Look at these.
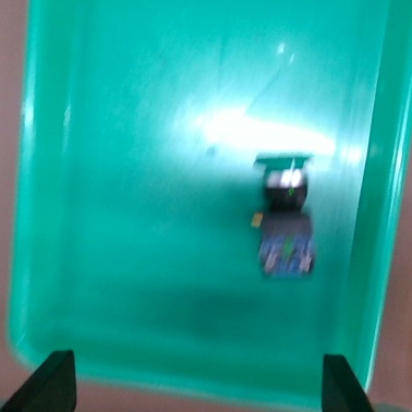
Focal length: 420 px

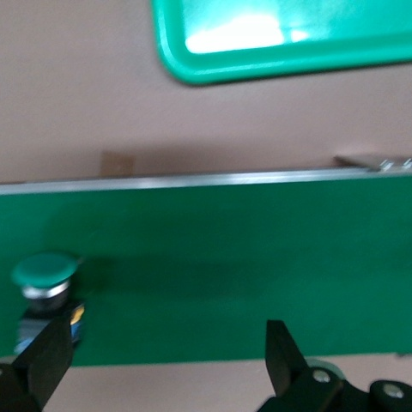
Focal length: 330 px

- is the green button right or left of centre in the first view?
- right
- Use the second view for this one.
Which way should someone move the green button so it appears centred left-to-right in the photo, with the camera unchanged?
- right
